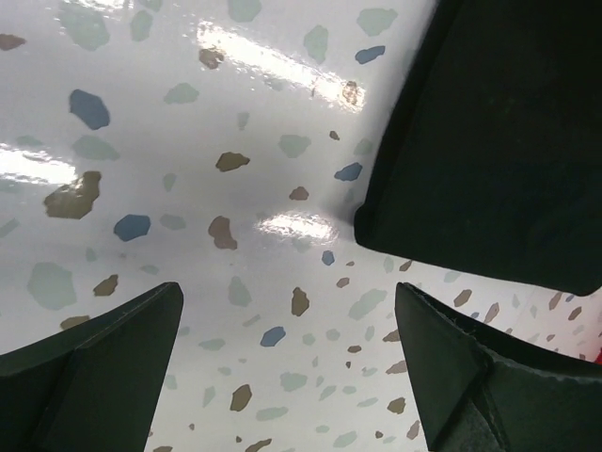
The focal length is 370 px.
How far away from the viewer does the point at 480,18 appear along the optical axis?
175mm

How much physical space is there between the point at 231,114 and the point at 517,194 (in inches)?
7.02

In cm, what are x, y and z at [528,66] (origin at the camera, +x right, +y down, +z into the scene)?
(11.9, -8.7, 19.4)

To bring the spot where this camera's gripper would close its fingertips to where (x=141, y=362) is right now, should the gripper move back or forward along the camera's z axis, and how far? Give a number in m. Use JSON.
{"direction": "back", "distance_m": 0.038}

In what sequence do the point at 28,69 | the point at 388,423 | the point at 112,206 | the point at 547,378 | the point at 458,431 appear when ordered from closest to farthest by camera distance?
the point at 547,378 < the point at 458,431 < the point at 28,69 < the point at 112,206 < the point at 388,423

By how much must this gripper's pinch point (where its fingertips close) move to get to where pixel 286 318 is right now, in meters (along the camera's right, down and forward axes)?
(-0.004, 0.028, 0.065)

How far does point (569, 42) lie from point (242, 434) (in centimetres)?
29.9

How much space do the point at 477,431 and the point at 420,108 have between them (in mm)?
144

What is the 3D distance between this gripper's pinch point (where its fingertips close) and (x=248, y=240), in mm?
48

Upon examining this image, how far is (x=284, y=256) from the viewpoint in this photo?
0.648 ft

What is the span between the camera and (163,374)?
0.419 ft

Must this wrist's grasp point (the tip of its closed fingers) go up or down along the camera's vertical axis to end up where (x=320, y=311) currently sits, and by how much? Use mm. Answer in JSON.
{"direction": "down", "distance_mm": 25}

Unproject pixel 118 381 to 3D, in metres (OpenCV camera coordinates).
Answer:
(-0.050, 0.041, 0.096)

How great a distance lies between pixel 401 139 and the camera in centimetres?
18.0

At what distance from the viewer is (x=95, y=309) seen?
171 mm

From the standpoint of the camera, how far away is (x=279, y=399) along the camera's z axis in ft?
0.767

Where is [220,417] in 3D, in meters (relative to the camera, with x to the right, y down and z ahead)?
(-0.053, 0.115, 0.222)

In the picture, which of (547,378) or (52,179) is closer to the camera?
(547,378)

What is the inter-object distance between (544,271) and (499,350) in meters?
0.227

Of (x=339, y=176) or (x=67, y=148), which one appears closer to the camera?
(x=67, y=148)

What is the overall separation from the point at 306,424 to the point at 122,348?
19.0cm

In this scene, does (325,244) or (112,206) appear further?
(325,244)

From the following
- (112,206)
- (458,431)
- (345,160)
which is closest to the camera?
(458,431)

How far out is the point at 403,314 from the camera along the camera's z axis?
135 mm

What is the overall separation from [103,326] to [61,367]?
0.022 m

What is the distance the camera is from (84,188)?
0.152 m

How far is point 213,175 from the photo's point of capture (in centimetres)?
16.9
